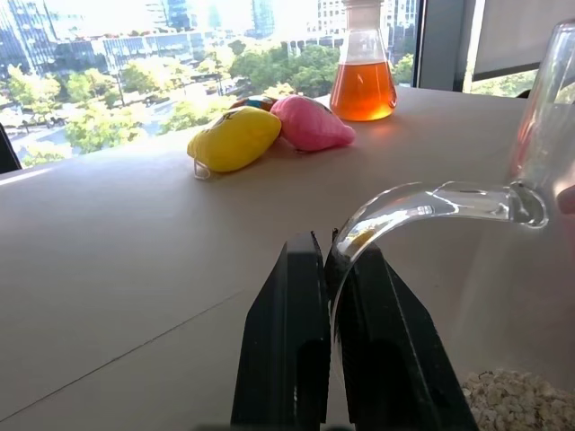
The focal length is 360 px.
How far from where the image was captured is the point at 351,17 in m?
0.475

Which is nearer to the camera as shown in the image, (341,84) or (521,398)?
(521,398)

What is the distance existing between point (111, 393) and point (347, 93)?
0.449 meters

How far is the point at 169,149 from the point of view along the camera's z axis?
480 millimetres

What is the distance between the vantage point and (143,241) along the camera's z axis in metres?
0.275

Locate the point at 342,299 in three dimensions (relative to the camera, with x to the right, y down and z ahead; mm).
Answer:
(12, 18, 76)

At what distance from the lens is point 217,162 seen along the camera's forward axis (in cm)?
37.2

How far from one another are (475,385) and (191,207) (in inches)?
10.07

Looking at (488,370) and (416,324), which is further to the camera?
(488,370)

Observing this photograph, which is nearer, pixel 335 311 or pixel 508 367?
pixel 335 311

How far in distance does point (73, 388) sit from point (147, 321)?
0.046 meters

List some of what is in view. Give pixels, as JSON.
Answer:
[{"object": "curved glass handle", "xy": [423, 205]}]

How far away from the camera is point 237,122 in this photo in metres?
0.370

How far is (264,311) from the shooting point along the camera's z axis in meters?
0.069

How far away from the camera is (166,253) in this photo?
256mm

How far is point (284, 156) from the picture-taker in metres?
0.417

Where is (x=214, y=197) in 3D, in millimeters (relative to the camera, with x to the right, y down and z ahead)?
(-70, -18, 337)

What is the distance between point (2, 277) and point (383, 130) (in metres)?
0.432
